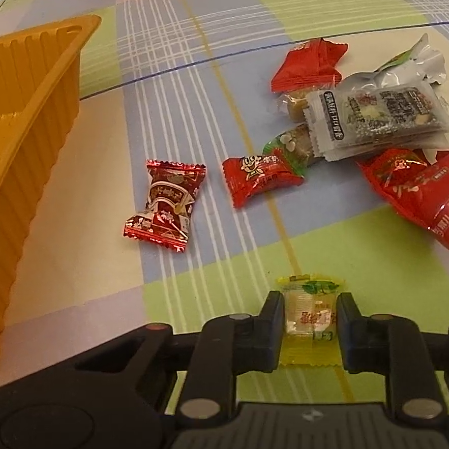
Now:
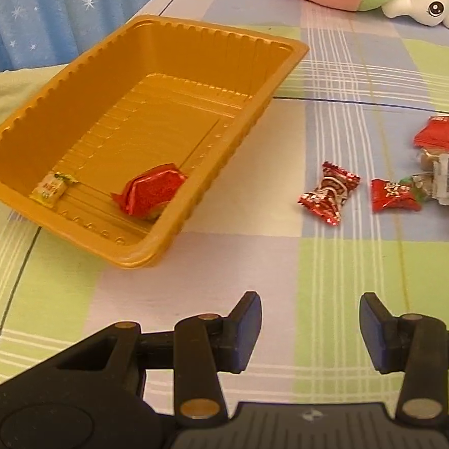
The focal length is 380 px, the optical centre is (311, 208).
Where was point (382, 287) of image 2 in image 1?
hidden
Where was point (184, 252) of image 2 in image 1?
[15, 356]
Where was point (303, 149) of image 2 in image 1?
[127, 155]
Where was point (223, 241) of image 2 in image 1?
[51, 326]
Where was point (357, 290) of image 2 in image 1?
hidden
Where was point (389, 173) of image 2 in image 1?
[247, 143]
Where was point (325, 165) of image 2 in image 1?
[150, 165]
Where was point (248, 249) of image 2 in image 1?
[81, 329]
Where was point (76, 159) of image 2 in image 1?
out of view
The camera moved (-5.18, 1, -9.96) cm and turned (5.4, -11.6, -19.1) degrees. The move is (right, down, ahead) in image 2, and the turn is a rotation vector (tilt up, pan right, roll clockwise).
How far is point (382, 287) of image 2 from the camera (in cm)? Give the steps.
Same point in image 1: hidden, so can't triangulate
Depth ~ 26.6 cm
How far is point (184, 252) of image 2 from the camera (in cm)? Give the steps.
Same point in image 1: (15, 356)
Lens distortion: too large to triangulate
Depth ~ 26.8 cm
